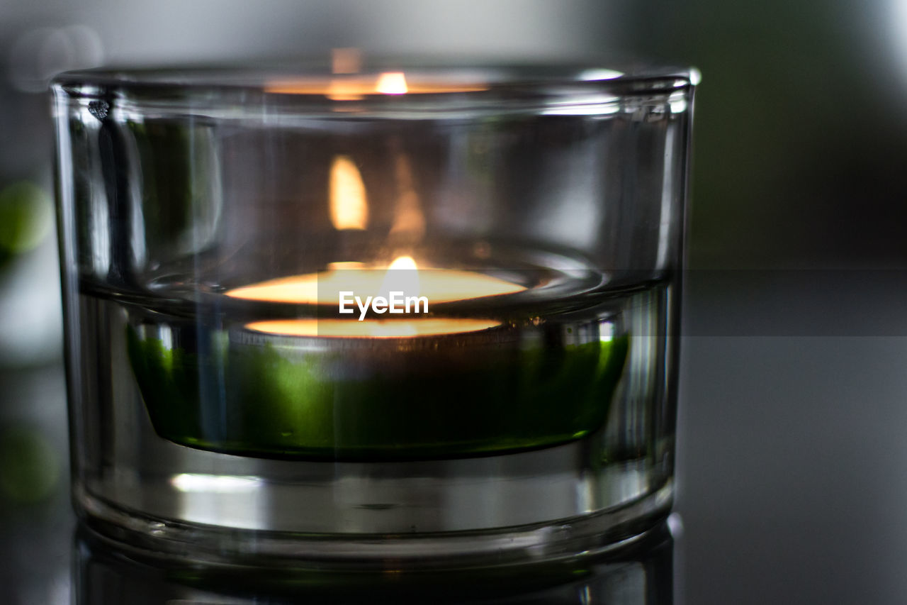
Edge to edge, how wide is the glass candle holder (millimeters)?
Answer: 66 mm.
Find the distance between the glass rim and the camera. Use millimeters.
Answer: 187 mm.
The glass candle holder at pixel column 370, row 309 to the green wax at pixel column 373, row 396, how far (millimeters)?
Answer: 10 mm.
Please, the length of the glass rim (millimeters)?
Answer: 70 mm.
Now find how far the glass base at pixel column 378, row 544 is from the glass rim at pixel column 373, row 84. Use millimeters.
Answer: 50 mm.
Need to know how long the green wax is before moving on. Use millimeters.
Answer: 50 mm.
